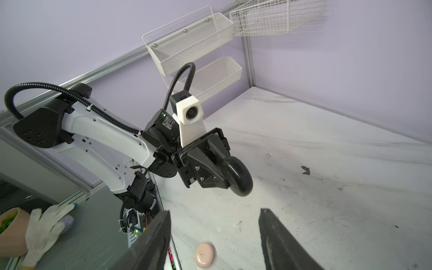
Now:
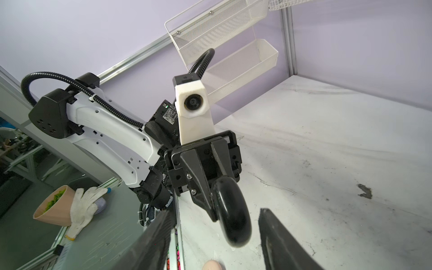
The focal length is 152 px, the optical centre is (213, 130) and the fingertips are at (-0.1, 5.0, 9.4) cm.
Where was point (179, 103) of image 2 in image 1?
[183, 114]
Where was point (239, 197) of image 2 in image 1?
[243, 166]
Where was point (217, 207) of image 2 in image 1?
[229, 176]
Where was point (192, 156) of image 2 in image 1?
[197, 152]
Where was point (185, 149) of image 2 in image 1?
[189, 149]
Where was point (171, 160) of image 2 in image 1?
[180, 159]
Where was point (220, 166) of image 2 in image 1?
[219, 153]
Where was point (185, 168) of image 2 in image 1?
[193, 162]
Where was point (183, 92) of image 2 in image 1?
[185, 106]
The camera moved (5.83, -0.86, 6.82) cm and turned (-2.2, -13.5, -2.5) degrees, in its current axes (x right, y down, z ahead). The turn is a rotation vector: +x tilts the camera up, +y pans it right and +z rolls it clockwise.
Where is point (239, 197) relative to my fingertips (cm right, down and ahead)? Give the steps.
Match in image 1: (243, 166)
Lens distortion: small
With the camera's turn undone = (243, 166) rotated by (2.2, 13.5, 2.5) degrees = (281, 165)
Parallax in x = 281 - 239 = 42 px
Pixels from centre = 281 - 213 = 68 px
Depth = (focal length × move right - pixels from centre × move ahead) / parallax = (152 × 5.83 - 68 × 6.82) / 42 = (886.16 - 463.76) / 42 = 422.4 / 42 = 10.1 cm
Right of the camera ≈ 1.7 cm
Down from the camera ≈ 4.1 cm
From the fingertips = (right, down, depth) - fingertips = (1.7, 4.1, 10.1) - (-0.1, 5.0, 9.4) = (1.8, -0.9, 0.7) cm
Would closing now pinch that exact spot? maybe
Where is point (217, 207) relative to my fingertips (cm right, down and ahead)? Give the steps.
Match in image 1: (229, 176)
Lens distortion: small
With the camera's turn undone = (229, 176) rotated by (2.2, 13.5, 2.5) degrees = (264, 173)
Parallax in x = 264 - 217 = 47 px
Pixels from centre = 264 - 213 = 51 px
Depth = (focal length × move right - pixels from centre × move ahead) / parallax = (152 × 5.83 - 51 × 6.82) / 47 = (886.16 - 347.82) / 47 = 538.34 / 47 = 11.5 cm
Right of the camera ≈ 0.3 cm
Down from the camera ≈ 5.4 cm
From the fingertips = (right, down, depth) - fingertips = (0.3, 5.4, 11.5) - (-0.1, 5.0, 9.4) = (0.4, 0.4, 2.1) cm
Would closing now pinch that exact spot? no
